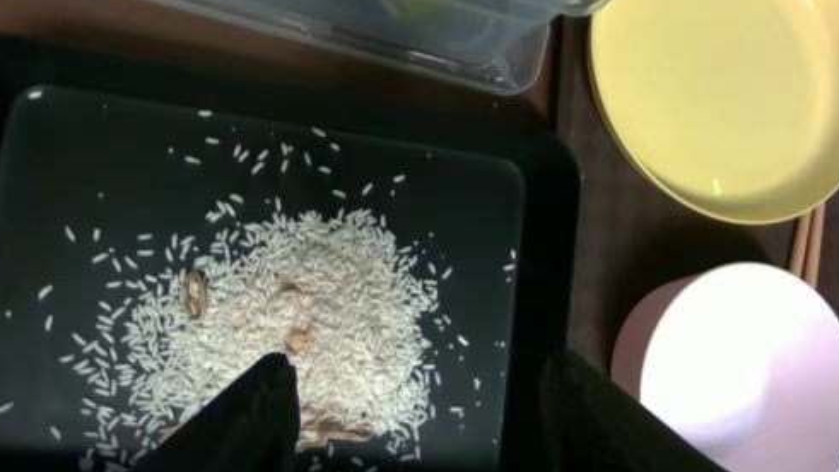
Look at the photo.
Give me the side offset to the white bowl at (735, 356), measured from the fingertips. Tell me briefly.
17.7 cm to the right, roughly.
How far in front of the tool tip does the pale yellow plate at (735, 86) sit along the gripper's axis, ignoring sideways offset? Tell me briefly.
Estimated 24.8 cm.
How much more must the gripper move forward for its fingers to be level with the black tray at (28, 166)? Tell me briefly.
Roughly 15.2 cm ahead of the tips.
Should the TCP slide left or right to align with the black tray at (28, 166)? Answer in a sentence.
For the black tray at (28, 166), it's left.
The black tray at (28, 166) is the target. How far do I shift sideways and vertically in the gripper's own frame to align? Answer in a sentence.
Move 17.1 cm to the left and 2.9 cm down.
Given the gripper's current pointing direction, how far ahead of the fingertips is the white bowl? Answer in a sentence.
I'd say 15.9 cm.
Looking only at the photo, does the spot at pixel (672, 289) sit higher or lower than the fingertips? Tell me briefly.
In the photo, the spot at pixel (672, 289) appears higher than the fingertips.
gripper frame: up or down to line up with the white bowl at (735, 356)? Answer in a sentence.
It's down.
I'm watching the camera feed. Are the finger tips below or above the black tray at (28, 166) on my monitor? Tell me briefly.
The finger tips appear below the black tray at (28, 166) in the image.
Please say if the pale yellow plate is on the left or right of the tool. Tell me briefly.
From what I can see, right.
